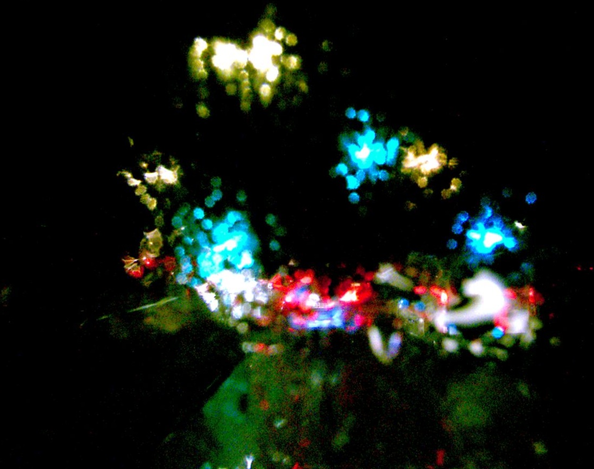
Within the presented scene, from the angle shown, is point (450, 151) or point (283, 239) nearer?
point (450, 151)

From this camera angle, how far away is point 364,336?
10.1 m

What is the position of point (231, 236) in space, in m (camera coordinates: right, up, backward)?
(-1.99, -0.07, -16.22)

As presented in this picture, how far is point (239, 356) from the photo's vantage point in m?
9.59

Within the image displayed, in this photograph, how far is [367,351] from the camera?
32.8 feet

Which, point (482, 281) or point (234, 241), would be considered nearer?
point (482, 281)

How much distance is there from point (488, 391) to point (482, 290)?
1.58 m

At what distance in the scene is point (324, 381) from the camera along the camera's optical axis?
10.0 metres

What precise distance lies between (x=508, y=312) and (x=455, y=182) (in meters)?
9.43

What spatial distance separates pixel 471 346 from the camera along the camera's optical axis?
8039 mm

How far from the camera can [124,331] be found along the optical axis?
15.0 m

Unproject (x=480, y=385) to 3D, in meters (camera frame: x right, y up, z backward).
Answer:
(2.88, -2.34, -7.88)

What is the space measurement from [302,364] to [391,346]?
6.71 feet

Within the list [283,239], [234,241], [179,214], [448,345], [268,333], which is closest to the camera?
[448,345]

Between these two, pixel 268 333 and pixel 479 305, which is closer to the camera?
pixel 479 305

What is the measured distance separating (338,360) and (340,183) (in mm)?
50314

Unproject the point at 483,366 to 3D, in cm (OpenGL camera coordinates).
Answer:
(300, -208, -804)

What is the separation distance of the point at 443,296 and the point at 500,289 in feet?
3.00

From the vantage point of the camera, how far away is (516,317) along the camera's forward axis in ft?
26.8

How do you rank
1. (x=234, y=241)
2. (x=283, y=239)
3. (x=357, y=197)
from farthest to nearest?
(x=283, y=239)
(x=357, y=197)
(x=234, y=241)

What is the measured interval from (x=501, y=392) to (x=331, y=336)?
3.39 meters

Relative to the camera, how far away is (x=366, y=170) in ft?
56.2

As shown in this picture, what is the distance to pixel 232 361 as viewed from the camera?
29.4ft
